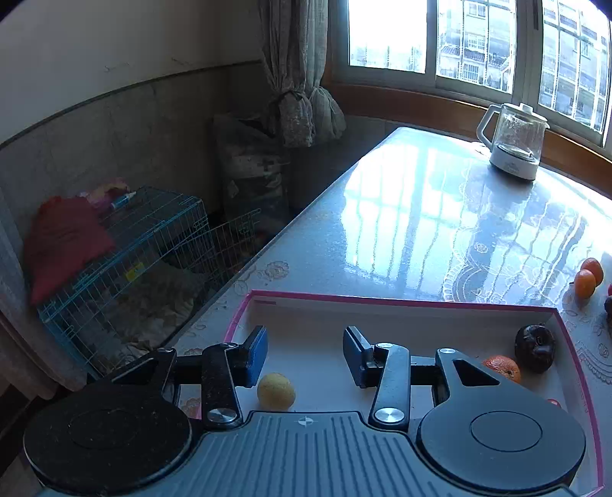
**Give the depth of the spot at pixel (364, 194) relative to the camera.**
roughly 431 mm

**how far away is the dark wrinkled fruit from the camera in this shot**
roughly 174 mm

**camera to the spot at pixel (288, 361) distance pls**
roughly 212 mm

**Could you estimate how far the pink-rimmed white tray at (402, 302) is from the camera?**
roughly 222 mm

**Would you say the yellow fruit at (275, 391) lies more than 100 mm from where the camera is?**
yes

